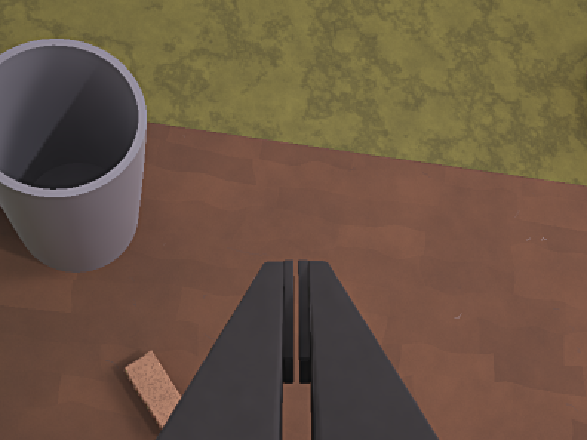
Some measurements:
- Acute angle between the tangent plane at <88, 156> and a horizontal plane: 87°
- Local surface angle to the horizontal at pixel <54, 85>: 89°
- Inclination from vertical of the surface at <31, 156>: 2°
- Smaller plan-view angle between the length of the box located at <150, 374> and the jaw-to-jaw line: 55°
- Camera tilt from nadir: 22°
